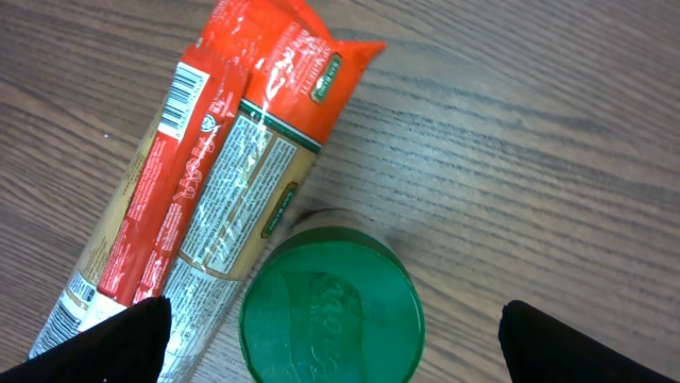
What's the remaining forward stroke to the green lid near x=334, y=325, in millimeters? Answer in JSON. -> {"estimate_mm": 15}
